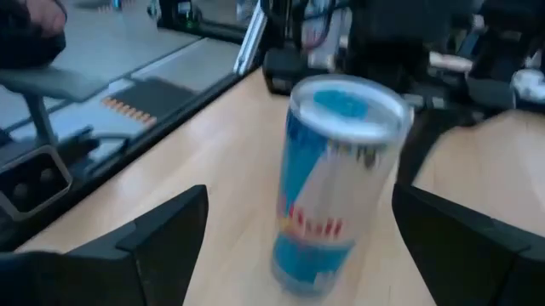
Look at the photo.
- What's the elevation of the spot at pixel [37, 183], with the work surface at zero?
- 1.3 inches
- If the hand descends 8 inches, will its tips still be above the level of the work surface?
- no
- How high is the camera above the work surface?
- 7.5 inches
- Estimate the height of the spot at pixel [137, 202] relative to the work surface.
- 0.0 inches
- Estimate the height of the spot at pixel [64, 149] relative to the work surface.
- 1.6 inches
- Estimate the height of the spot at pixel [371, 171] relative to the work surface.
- 4.4 inches
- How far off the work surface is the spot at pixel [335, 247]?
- 2.4 inches
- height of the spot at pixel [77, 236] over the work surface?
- 0.0 inches
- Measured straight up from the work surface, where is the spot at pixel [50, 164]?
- 1.6 inches
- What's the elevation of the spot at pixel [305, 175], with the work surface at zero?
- 4.1 inches
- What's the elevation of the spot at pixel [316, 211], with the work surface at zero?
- 3.4 inches
